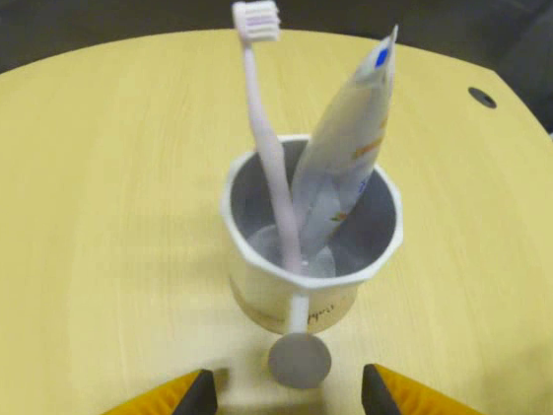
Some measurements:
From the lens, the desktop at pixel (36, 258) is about 22 cm away.
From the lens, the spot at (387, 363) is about 21 cm away.
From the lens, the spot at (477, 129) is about 39 cm away.
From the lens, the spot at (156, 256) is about 24 cm away.
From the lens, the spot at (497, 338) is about 23 cm away.
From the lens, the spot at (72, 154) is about 29 cm away.
